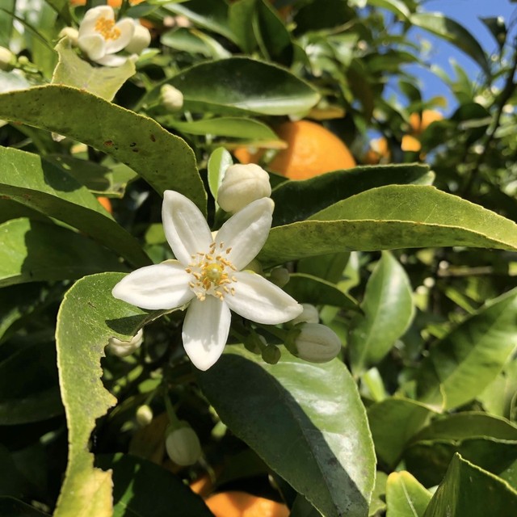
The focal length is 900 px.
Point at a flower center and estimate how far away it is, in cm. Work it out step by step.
Pixel: (212, 273)
Edge pixels: (202, 300), (215, 243)
Size in pixels = sqrt((215 - 202)**2 + (300 - 243)**2) = 58 px
True size ~ 1.5 cm
Distance from the camera = focal length * true size / size in pixels = 900 * 1.5 / 58 = 23.3 cm
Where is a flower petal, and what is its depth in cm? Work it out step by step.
Pixel: (156, 287)
Edge pixels: (111, 292), (187, 283)
Size in pixels = sqrt((187 - 111)**2 + (292 - 283)**2) = 77 px
True size ~ 1.8 cm
Distance from the camera = focal length * true size / size in pixels = 900 * 1.8 / 77 = 21.0 cm
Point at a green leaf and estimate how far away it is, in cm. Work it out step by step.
Pixel: (86, 384)
Edge pixels: (76, 515), (100, 273)
Size in pixels = sqrt((100 - 76)**2 + (515 - 273)**2) = 243 px
True size ~ 5.1 cm
Distance from the camera = focal length * true size / size in pixels = 900 * 5.1 / 243 = 18.9 cm
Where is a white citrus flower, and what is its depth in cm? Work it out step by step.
Pixel: (209, 276)
Edge pixels: (188, 199), (217, 359)
Size in pixels = sqrt((217 - 188)**2 + (359 - 199)**2) = 163 px
True size ~ 4.0 cm
Distance from the camera = focal length * true size / size in pixels = 900 * 4.0 / 163 = 22.1 cm
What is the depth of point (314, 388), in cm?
24.4
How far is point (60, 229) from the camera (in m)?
0.249
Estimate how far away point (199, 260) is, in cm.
22.9
